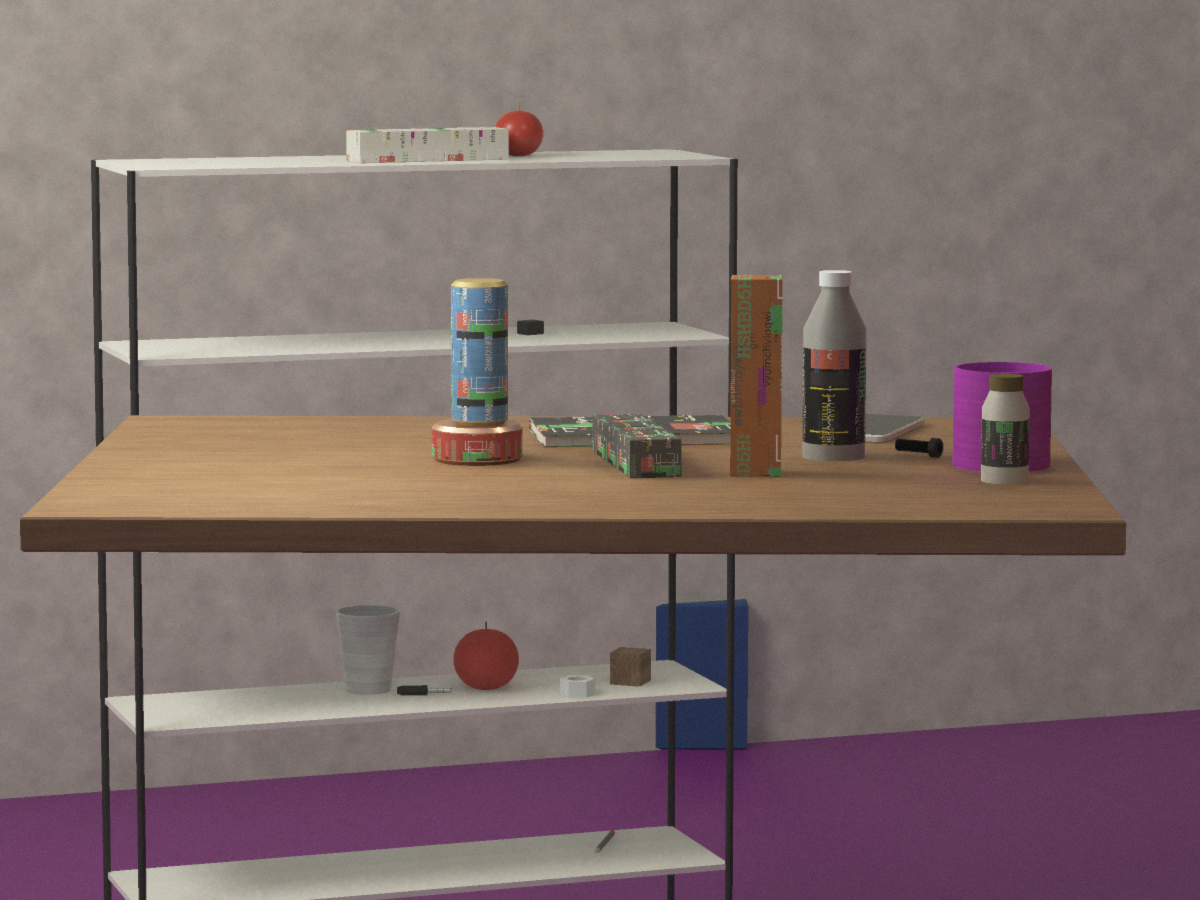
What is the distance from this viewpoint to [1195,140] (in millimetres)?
6554

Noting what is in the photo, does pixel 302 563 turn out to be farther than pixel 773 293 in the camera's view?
Yes

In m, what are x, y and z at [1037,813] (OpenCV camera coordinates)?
(0.704, 0.585, 5.913)

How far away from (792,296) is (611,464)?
2953 mm

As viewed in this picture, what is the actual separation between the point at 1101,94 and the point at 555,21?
102.3 cm

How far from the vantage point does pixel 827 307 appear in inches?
135.32

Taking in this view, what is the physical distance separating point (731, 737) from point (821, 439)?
1.252 meters

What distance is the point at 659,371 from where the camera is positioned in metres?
6.278

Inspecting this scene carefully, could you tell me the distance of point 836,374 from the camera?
11.265 feet

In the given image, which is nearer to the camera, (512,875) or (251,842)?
(512,875)

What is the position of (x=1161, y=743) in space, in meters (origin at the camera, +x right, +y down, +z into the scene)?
(0.982, 0.513, 6.427)

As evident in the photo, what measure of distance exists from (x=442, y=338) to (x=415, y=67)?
1.579 m

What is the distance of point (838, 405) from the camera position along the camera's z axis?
11.279ft

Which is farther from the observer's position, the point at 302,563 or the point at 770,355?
the point at 302,563

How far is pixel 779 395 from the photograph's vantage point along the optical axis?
3.334m

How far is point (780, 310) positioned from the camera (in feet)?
10.904

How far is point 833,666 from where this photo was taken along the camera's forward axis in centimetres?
645.8

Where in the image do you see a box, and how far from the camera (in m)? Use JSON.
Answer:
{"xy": [756, 375], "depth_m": 3.333}
